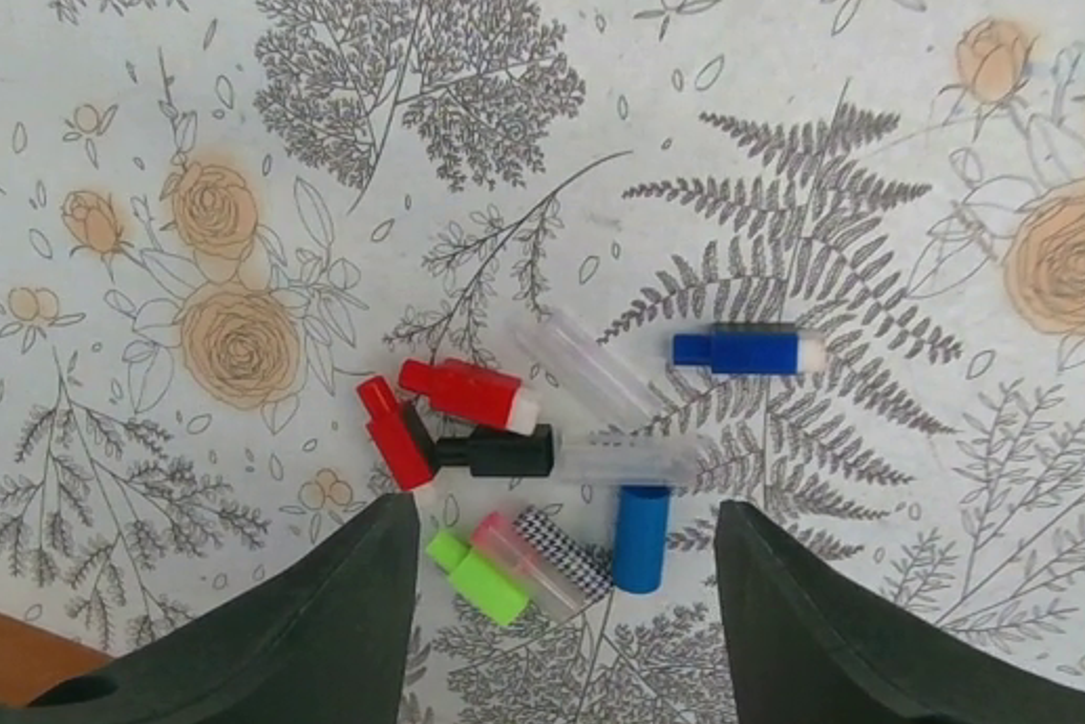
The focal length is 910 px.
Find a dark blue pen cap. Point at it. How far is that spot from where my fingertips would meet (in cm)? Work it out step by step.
Where the fingertips would meet: at (570, 513), depth ≈ 14.9 cm
Dark blue pen cap: at (643, 500), depth ≈ 25.6 cm
Ahead = object depth − fingertip depth = 25.6 − 14.9 = 10.7 cm
Right of the fingertips ≈ 1.9 cm
Down from the fingertips ≈ 1.0 cm
Straight-line distance = √(ahead² + right² + down²) = √(10.7² + 1.9² + 1.0²) = 10.9 cm
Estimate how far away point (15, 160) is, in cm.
26.3
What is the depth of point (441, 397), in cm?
25.5
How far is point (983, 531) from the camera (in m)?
0.26
